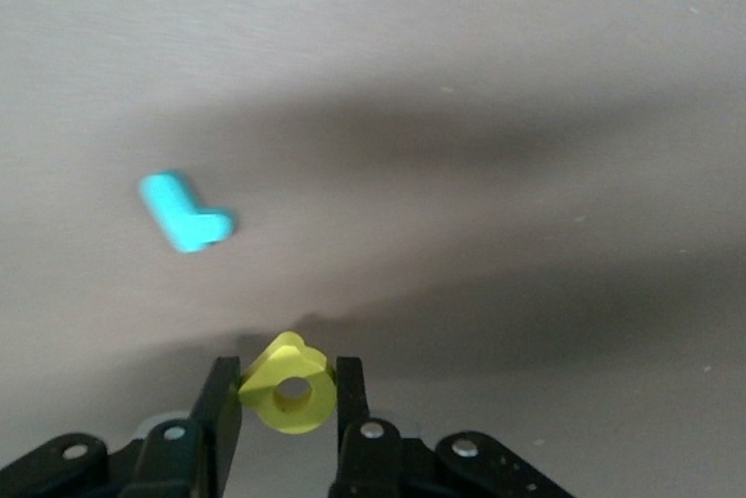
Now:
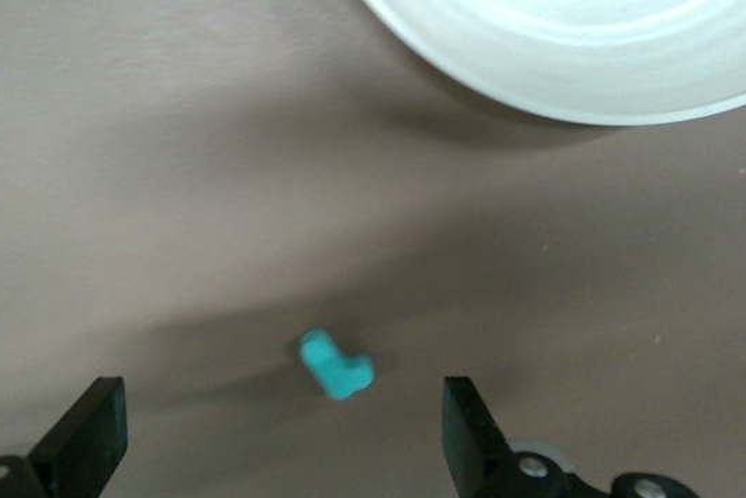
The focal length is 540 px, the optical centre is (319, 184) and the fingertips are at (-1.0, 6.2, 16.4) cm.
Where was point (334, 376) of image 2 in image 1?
[180, 221]
